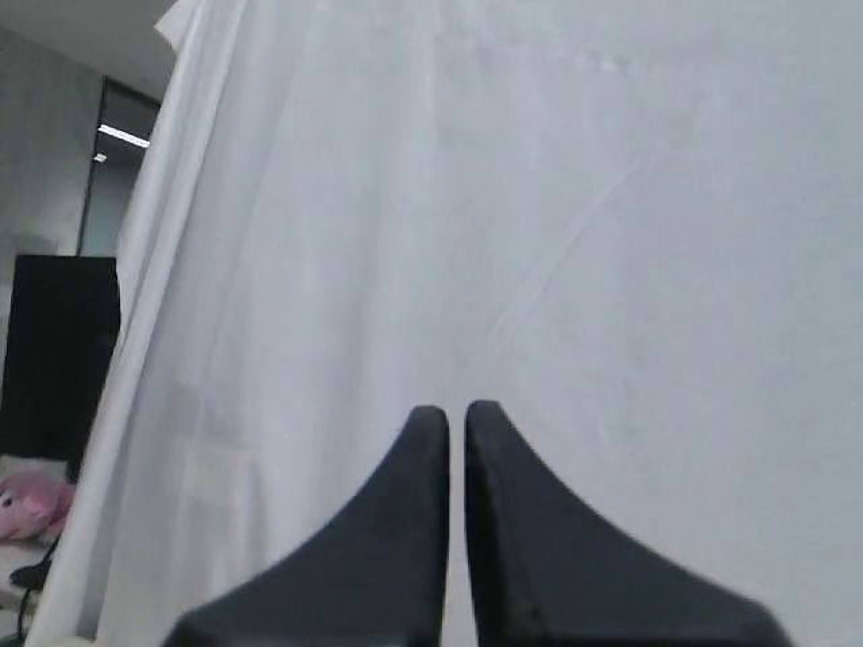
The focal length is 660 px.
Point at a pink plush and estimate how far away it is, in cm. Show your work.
Location: (34, 499)
Endpoints: (37, 472), (37, 535)
Apparent size = 535 - 472 = 63 px
Physical size ≈ 11.1 cm
Distance = focal length · physical size / apparent size = 660 · 11.1 / 63 = 116.3 cm
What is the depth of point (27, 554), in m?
1.138
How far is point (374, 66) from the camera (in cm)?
84.6
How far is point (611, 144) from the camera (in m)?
0.735
